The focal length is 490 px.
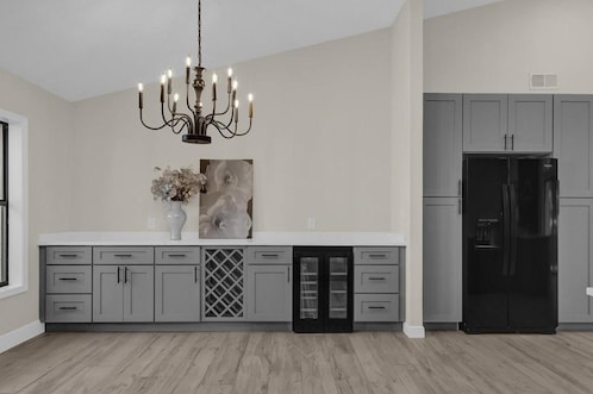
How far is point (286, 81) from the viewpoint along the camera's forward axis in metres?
5.70

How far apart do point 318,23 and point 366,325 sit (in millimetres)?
3155

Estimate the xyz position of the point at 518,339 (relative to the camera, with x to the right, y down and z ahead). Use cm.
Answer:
(213, 137, 472)

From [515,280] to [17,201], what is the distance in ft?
16.0

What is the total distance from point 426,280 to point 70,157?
13.6ft

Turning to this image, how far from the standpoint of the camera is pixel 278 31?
5.13 metres

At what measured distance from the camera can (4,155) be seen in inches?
183

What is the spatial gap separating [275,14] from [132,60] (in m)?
1.47

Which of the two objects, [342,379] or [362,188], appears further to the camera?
[362,188]

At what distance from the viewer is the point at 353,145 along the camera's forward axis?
5643 millimetres

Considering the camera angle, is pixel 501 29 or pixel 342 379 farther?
pixel 501 29

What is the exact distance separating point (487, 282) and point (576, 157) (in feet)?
5.35

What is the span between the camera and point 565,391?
3.34 m

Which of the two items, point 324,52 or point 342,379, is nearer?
point 342,379

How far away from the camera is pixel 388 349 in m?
4.37

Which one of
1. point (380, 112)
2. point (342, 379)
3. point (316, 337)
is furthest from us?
point (380, 112)

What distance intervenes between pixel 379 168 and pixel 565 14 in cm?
263

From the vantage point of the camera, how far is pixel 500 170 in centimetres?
491

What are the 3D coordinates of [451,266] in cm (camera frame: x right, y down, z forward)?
(158, 71, 503)

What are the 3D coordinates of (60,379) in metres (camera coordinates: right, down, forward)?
(-1.72, 1.33, 3.55)

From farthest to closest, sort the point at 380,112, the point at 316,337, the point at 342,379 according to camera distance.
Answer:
the point at 380,112, the point at 316,337, the point at 342,379

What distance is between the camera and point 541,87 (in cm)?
551

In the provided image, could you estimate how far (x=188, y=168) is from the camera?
5.58 meters
